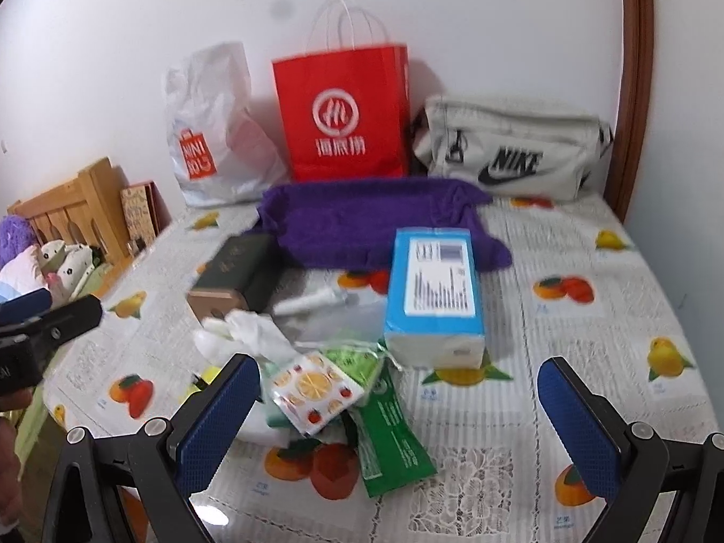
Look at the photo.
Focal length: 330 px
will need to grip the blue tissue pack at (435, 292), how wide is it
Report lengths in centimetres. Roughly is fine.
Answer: Best guess: 9 centimetres.
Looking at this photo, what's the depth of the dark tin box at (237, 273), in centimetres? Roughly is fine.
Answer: Roughly 34 centimetres.
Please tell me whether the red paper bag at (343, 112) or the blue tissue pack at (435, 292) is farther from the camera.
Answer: The red paper bag is farther.
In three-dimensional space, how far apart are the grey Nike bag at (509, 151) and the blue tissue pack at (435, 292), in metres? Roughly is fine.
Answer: Straight line: 0.34 metres.
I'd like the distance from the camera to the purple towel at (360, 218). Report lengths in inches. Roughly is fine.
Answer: Close to 21 inches.
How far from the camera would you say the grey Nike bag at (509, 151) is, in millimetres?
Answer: It's about 526 millimetres away.
